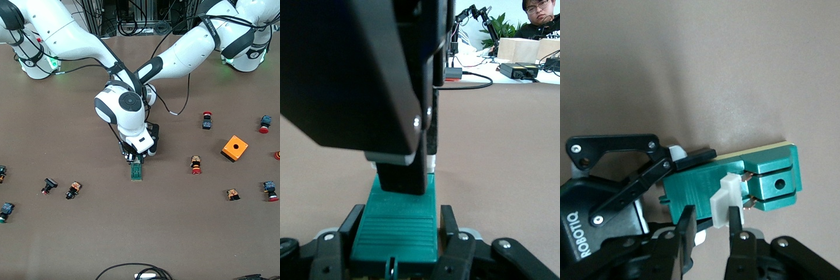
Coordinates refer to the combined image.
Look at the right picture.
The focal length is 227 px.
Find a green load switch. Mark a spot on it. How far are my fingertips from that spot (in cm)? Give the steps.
Where the fingertips would meet: pixel (709, 222), depth ~ 16.4 cm
Green load switch: pixel (703, 178), depth ~ 18.5 cm
Ahead = object depth - fingertip depth = 18.5 - 16.4 = 2.1 cm
Right of the fingertips ~ -0.7 cm
Down from the fingertips ~ -2.9 cm
Straight-line distance = sqrt(ahead**2 + right**2 + down**2) = sqrt(2.1**2 + (-0.7)**2 + (-2.9)**2) = 3.6 cm
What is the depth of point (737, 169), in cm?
18.8
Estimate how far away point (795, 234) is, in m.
0.241
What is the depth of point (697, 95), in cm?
20.4
